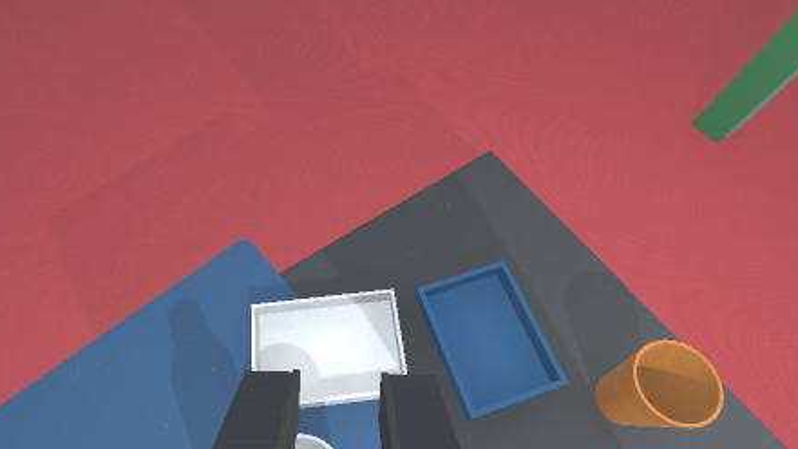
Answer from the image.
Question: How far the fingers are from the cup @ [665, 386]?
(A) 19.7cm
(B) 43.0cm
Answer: (B) 43.0cm

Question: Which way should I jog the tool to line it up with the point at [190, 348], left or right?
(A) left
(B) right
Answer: (A) left

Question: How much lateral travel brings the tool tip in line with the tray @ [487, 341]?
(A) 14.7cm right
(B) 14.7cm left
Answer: (A) 14.7cm right

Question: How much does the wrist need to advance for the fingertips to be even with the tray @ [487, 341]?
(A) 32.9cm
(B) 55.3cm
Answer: (A) 32.9cm

